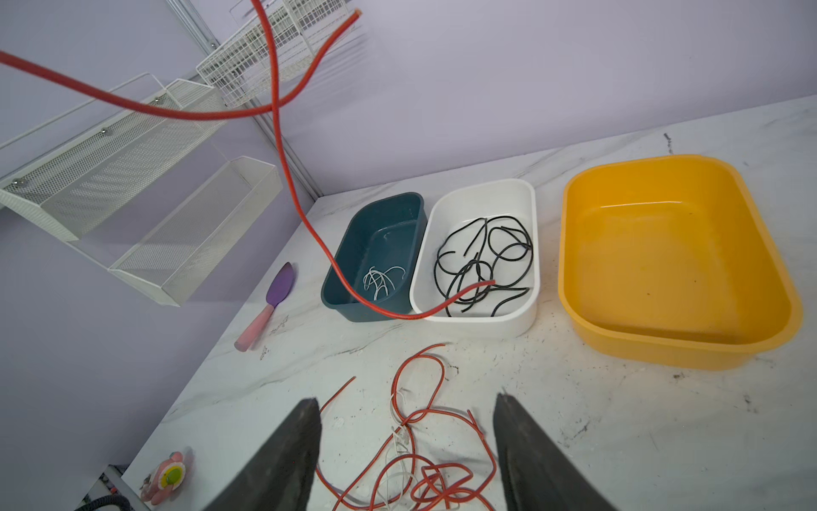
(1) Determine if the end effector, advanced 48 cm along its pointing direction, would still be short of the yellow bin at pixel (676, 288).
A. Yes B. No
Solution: B.
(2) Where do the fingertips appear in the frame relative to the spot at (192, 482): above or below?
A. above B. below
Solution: A.
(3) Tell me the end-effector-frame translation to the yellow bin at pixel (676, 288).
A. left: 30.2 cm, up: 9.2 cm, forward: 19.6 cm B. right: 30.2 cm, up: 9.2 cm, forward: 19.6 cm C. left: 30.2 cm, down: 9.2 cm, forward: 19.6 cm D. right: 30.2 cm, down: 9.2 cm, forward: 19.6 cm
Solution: D.
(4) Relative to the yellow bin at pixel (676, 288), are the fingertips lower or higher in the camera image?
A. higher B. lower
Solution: B.
